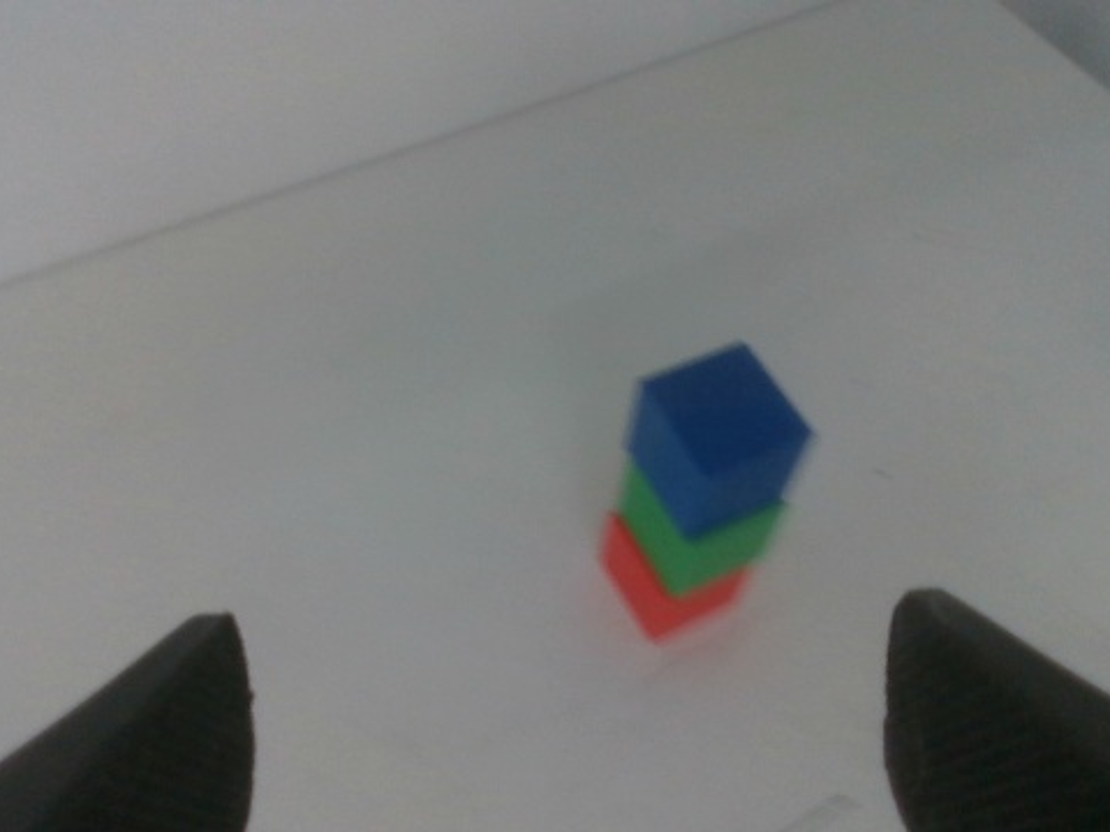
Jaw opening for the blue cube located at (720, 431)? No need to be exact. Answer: 6 cm
